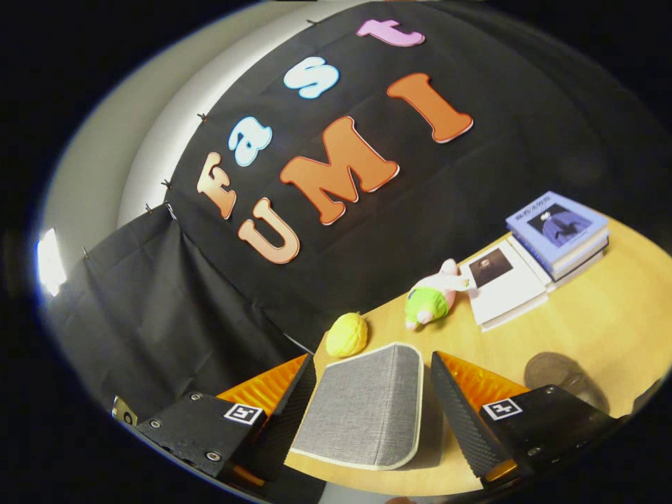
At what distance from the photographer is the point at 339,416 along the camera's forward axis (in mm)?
261

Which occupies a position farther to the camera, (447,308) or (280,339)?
(280,339)

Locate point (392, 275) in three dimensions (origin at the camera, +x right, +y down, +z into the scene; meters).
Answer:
(0.217, 0.104, 0.867)

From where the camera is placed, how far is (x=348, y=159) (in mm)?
715

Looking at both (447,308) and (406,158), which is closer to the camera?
(447,308)

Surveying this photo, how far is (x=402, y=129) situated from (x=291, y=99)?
440mm

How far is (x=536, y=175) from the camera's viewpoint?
50.1 cm

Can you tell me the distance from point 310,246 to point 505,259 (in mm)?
707

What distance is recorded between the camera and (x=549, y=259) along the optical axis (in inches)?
10.78

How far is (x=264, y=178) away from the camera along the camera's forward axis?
85.4 centimetres

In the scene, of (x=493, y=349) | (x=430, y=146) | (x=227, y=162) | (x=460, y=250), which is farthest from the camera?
(x=227, y=162)

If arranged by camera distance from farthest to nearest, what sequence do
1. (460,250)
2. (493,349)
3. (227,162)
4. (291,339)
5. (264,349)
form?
(291,339) > (264,349) > (227,162) > (460,250) > (493,349)

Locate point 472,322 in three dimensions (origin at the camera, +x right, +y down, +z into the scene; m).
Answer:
(0.310, 0.186, 0.436)

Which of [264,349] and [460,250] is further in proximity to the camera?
[264,349]

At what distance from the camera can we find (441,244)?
2.435 feet

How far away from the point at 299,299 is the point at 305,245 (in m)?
0.349

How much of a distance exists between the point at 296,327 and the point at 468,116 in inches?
53.60

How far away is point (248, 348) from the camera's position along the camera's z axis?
3.527 feet

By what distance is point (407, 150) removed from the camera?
63.8 cm

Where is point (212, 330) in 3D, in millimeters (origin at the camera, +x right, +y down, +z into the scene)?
(-654, 440, 997)

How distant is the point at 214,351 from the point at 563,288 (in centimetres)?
134.6

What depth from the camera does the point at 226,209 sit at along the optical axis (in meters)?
1.002

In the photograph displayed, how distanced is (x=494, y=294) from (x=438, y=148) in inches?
20.55
